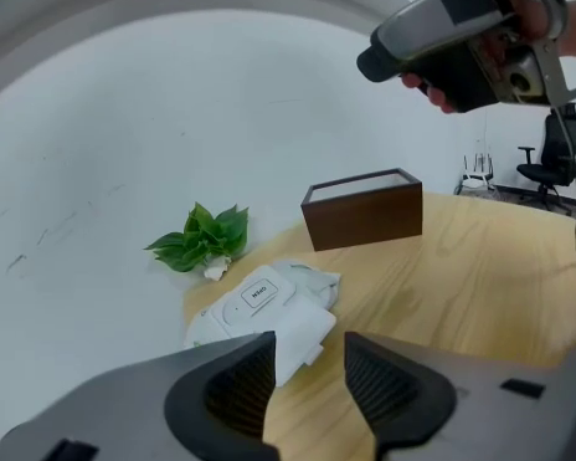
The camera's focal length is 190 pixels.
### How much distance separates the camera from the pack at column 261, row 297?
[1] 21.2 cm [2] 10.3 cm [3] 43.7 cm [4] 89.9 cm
[1] 21.2 cm

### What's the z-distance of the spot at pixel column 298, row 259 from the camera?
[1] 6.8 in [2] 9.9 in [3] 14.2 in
[3] 14.2 in

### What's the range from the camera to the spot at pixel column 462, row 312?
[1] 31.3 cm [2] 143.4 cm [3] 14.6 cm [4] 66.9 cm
[3] 14.6 cm

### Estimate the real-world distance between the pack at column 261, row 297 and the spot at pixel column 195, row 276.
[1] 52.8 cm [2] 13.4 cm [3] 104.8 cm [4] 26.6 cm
[4] 26.6 cm

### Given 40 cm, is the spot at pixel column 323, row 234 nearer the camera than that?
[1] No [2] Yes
[2] Yes

